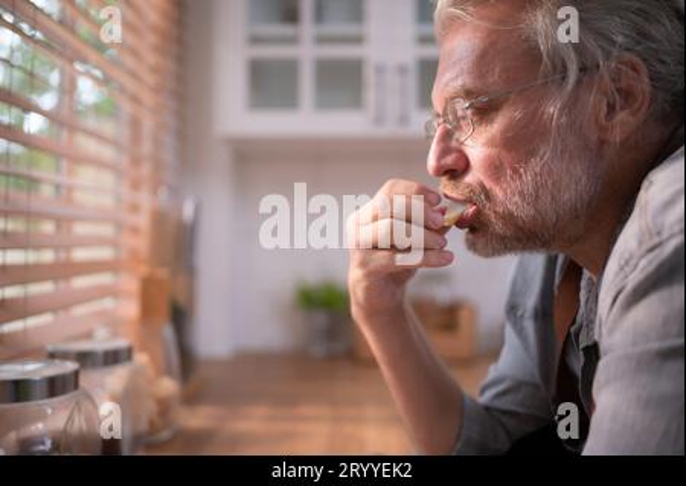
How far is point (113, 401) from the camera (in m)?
0.676
